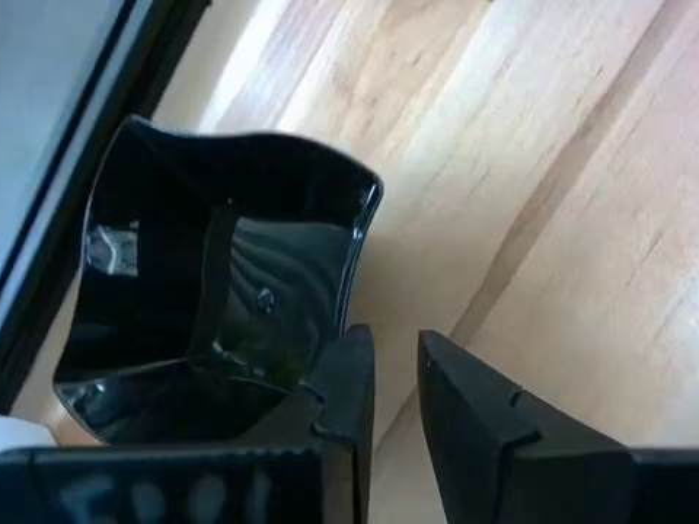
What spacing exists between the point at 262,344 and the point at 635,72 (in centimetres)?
12.1

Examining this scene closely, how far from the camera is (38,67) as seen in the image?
5.251 feet

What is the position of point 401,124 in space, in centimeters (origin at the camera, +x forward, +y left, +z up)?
(13.2, -1.4, 3.8)

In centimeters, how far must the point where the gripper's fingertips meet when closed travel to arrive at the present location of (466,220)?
3.9

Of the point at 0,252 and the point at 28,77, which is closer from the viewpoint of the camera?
the point at 0,252

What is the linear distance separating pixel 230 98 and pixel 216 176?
43 mm

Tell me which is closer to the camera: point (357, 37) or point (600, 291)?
point (600, 291)

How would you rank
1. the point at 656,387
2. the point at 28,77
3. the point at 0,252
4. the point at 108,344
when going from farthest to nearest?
the point at 28,77 > the point at 0,252 > the point at 108,344 > the point at 656,387

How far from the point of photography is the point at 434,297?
125 millimetres

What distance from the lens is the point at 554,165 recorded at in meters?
0.115

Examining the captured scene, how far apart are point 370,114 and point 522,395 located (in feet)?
0.302

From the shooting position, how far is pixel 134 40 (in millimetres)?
160

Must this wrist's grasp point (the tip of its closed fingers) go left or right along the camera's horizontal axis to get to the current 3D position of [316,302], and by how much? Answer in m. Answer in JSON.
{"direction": "left", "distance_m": 0.021}

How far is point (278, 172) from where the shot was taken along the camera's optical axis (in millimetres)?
116

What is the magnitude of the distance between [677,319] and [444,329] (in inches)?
2.05

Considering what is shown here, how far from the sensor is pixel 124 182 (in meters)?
0.128

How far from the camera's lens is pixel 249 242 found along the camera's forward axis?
0.144 m

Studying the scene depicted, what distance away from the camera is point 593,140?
11.2cm

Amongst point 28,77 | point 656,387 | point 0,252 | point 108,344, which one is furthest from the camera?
point 28,77

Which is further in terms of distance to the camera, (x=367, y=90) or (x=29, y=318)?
(x=29, y=318)

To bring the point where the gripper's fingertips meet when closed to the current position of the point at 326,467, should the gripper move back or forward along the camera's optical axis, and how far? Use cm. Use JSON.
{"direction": "back", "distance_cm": 6.9}

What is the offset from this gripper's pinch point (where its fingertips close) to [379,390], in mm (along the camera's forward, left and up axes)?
(20, 3, -15)

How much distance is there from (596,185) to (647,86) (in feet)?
0.082

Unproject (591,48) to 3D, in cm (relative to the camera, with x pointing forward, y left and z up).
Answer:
(11.3, -5.9, 5.2)

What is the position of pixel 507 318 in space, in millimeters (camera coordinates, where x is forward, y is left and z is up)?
(117, -39, -14)

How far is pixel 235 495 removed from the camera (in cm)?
3.6
